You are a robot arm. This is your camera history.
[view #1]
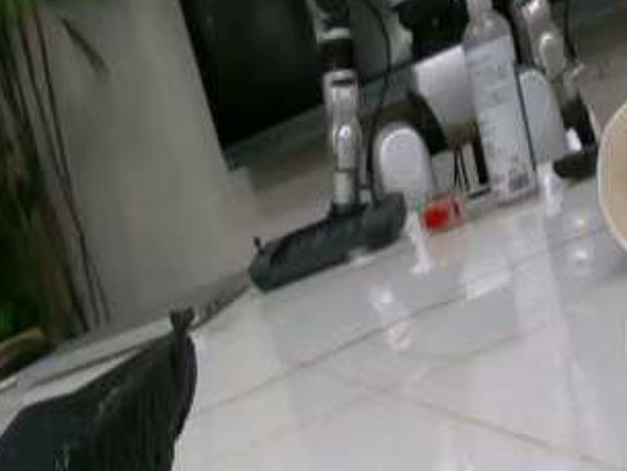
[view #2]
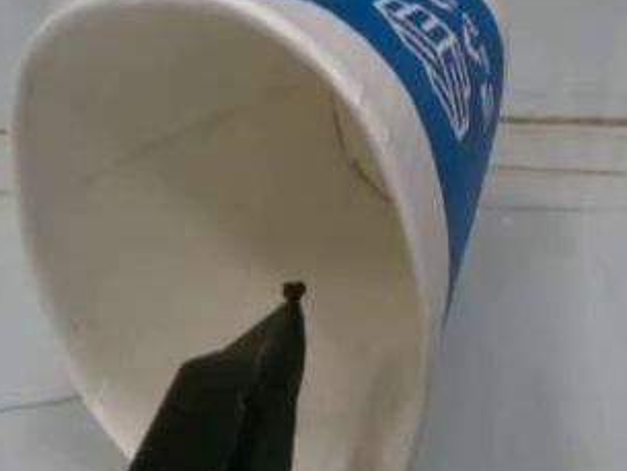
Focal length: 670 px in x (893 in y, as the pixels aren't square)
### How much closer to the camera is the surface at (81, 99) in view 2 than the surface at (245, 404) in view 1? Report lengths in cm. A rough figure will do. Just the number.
37

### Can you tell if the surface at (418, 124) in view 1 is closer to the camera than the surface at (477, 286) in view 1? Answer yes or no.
no

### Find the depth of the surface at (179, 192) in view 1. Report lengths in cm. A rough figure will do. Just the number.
305

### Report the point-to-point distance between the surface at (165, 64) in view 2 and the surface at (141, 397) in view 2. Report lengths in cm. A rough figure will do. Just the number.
5

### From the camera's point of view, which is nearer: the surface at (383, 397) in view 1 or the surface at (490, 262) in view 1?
surface at (383, 397) in view 1

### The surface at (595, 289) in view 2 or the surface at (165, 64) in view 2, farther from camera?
surface at (595, 289) in view 2

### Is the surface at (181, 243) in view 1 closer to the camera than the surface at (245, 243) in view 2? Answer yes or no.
no

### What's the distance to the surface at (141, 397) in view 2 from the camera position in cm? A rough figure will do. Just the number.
15

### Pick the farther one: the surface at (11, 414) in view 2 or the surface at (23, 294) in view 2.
surface at (23, 294) in view 2

